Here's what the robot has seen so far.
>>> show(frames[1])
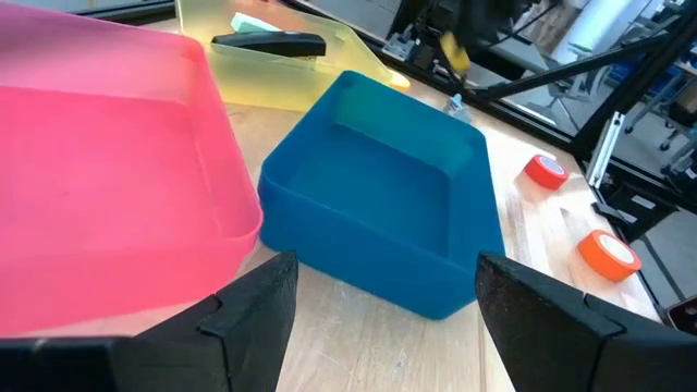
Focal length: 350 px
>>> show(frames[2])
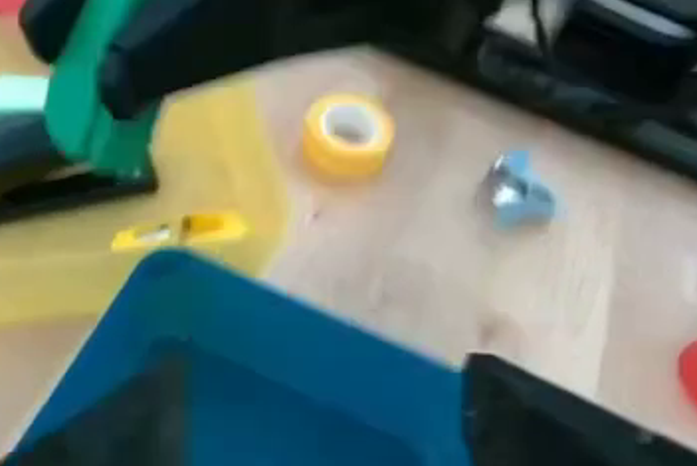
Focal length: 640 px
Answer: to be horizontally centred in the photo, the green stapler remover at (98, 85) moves right.
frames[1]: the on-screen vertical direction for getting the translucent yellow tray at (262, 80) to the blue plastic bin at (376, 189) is down
